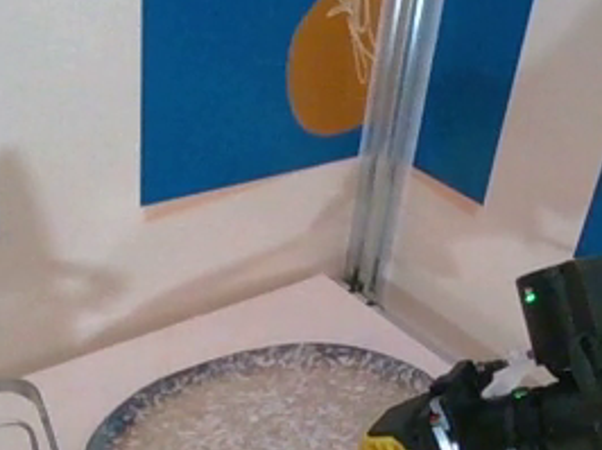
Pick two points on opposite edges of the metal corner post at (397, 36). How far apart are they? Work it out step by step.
Real size: about 5.4 cm
Edge pixels: (378, 34), (434, 42)
Size in pixels = sqrt((434 - 378)^2 + (42 - 34)^2) = 57 px
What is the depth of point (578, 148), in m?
0.775
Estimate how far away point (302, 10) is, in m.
0.772
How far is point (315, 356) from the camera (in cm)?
78.6
